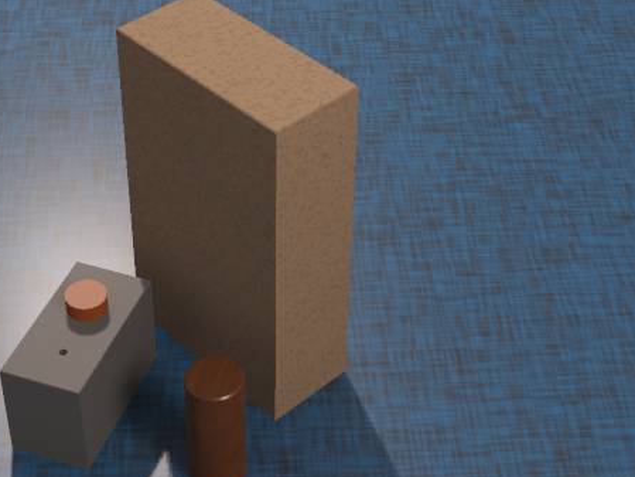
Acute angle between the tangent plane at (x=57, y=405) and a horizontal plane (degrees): 90
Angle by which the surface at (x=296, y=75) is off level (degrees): 0
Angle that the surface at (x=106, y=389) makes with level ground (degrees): 90
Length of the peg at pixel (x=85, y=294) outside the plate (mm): 10
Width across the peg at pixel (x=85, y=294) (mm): 24
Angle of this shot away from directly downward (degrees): 48
